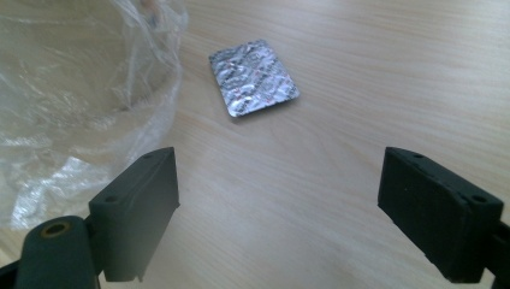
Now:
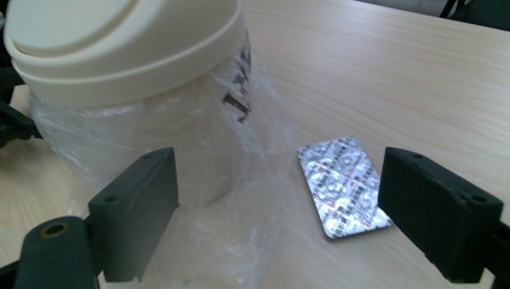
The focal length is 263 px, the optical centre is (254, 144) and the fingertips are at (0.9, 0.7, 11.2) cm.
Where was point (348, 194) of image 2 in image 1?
[253, 81]
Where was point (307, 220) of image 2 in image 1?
[215, 109]
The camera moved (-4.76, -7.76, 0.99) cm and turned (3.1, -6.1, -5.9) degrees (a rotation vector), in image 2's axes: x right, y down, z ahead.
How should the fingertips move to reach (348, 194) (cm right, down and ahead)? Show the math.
Match in image 1: (253, 81)
Lens distortion: small
Corrected for the turn = (253, 81) rotated by (-3.1, 6.1, 5.9) degrees = (287, 97)
Parallax in y = 97 - 194 = -97 px
Pixels from centre = 97 - 144 = -47 px
Depth = (focal length * move down - pixels from centre * move ahead) / parallax = (263 * (-7.76) - (-47) * 0.99) / (-97) = (-2040.88 - (-46.53)) / (-97) = -1994.35 / (-97) = 20.6 cm
Right of the camera = (x - centre x) * depth / focal length = (348 - 254) * 20.6 / 263 = 7.4 cm
Down from the camera = (y - centre y) * depth / focal length = (194 - 144) * 20.6 / 263 = 3.9 cm
Offset = (right, down, depth) - fingertips = (7.4, 3.9, 20.6) - (0.9, 0.7, 11.2) = (6.5, 3.2, 9.4) cm
Between the fingers? no
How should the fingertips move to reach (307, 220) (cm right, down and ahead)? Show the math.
Match in image 1: (215, 109)
Lens distortion: small
Corrected for the turn = (215, 109) rotated by (-3.1, 6.1, 5.9) degrees = (246, 121)
Parallax in y = 121 - 220 = -99 px
Pixels from centre = 121 - 144 = -23 px
Depth = (focal length * move down - pixels from centre * move ahead) / parallax = (263 * (-7.76) - (-23) * 0.99) / (-99) = (-2040.88 - (-22.77)) / (-99) = -2018.11 / (-99) = 20.4 cm
Right of the camera = (x - centre x) * depth / focal length = (307 - 254) * 20.4 / 263 = 4.1 cm
Down from the camera = (y - centre y) * depth / focal length = (220 - 144) * 20.4 / 263 = 5.9 cm
Offset = (right, down, depth) - fingertips = (4.1, 5.9, 20.4) - (0.9, 0.7, 11.2) = (3.2, 5.2, 9.2) cm
Between the fingers? no
